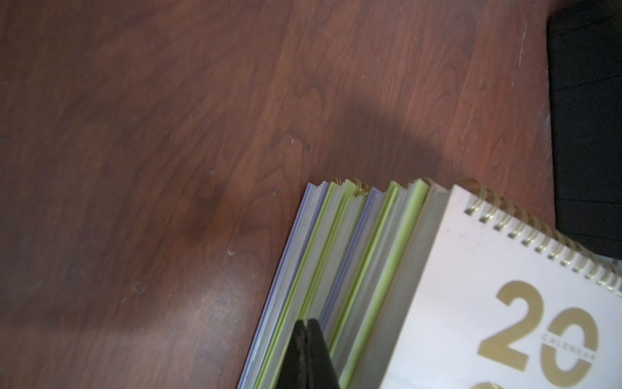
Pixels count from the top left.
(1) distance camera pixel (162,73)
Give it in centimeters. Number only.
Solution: 10.5
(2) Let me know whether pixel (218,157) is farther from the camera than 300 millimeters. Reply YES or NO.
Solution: NO
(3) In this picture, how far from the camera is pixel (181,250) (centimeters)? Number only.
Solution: 11.5
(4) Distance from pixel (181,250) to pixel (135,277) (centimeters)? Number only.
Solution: 2.2
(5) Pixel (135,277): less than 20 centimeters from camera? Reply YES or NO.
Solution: YES
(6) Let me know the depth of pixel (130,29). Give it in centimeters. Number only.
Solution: 9.8
